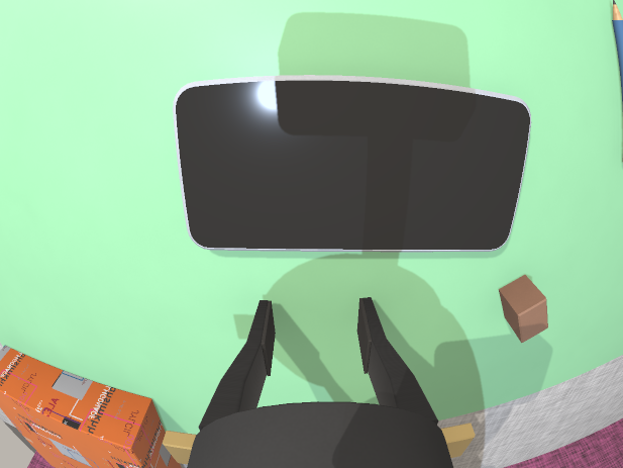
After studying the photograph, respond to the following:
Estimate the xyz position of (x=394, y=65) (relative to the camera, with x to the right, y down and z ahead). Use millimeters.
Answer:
(31, -63, 107)

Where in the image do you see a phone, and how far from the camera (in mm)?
(348, 164), 116 mm

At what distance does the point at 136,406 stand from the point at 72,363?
64mm

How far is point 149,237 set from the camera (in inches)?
5.48

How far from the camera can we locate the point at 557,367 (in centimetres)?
18.2

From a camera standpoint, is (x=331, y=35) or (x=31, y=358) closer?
(x=331, y=35)

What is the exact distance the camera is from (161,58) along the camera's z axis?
0.347 ft

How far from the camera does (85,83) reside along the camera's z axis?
0.108 m

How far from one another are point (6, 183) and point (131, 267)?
9.9 centimetres

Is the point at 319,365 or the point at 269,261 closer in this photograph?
the point at 269,261

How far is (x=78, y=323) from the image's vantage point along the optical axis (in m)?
0.167

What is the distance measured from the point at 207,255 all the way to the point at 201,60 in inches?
3.32

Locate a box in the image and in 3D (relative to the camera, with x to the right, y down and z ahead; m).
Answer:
(81, 420), at (-0.161, 0.130, 0.159)

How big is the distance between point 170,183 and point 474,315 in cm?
16.5

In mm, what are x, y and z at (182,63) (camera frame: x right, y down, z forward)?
(-50, -67, 107)

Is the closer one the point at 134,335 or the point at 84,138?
the point at 84,138

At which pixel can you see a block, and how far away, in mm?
(524, 307), 129 mm

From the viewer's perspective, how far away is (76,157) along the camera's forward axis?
12.2 cm

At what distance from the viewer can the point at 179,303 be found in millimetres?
155

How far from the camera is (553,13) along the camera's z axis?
0.090 m
